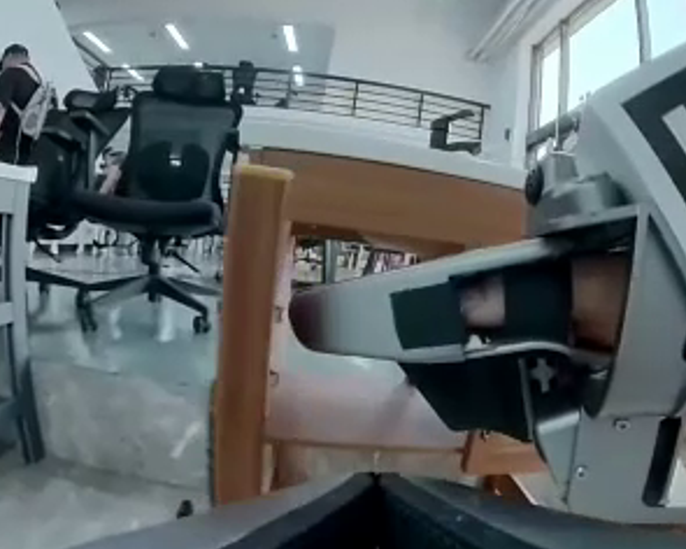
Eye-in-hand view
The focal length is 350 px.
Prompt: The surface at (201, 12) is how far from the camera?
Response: around 19.9ft

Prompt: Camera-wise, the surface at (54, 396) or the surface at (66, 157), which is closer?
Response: the surface at (54, 396)

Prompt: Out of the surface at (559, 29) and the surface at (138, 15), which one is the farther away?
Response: the surface at (138, 15)

